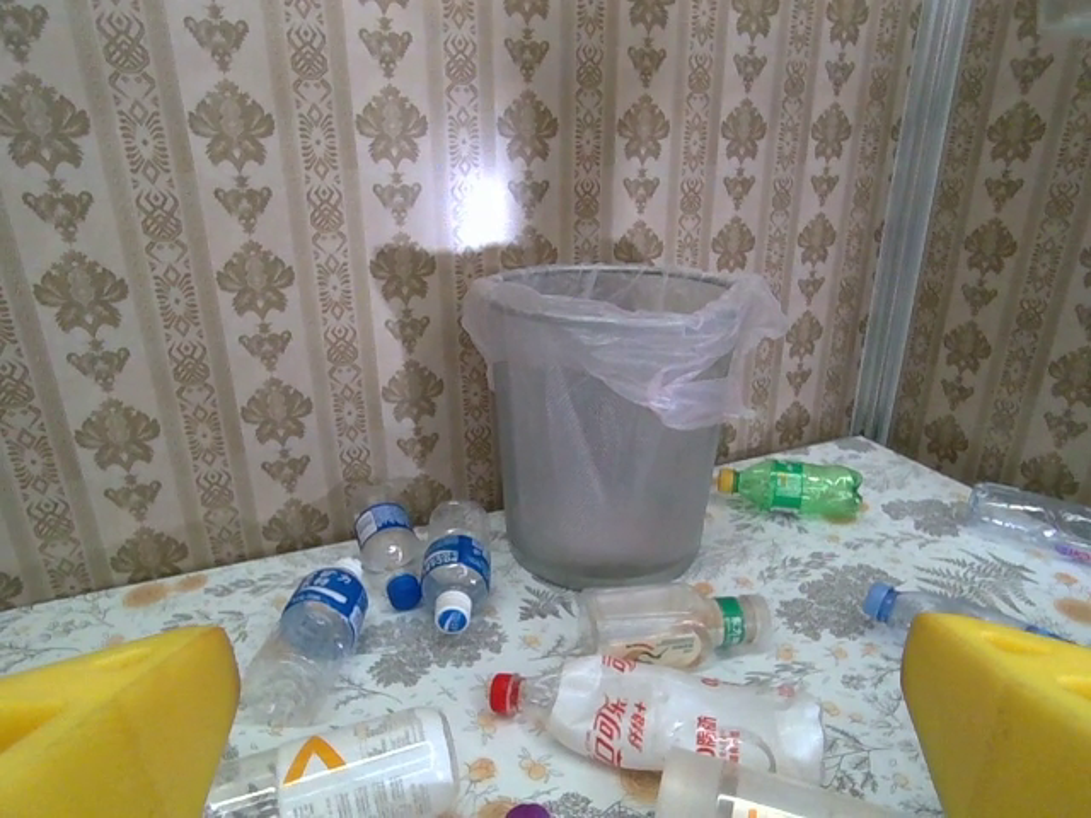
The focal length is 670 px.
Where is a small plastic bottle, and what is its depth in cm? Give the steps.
Pixel: (290, 677)
Edge pixels: (278, 623), (342, 662)
Apparent size = √((342 − 278)² + (662 − 623)²) = 75 px
Real size ≈ 6.2 cm
Distance = focal length × real size ÷ apparent size = 670 × 6.2 ÷ 75 = 55.4 cm
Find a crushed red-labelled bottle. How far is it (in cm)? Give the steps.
Pixel: (619, 711)
Edge pixels: (490, 690), (822, 748)
Apparent size = √((822 − 490)² + (748 − 690)²) = 337 px
Real size ≈ 23.3 cm
Distance = focal length × real size ÷ apparent size = 670 × 23.3 ÷ 337 = 46.3 cm
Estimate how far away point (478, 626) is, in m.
0.606
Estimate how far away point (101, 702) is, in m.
0.071
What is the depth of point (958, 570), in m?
0.681
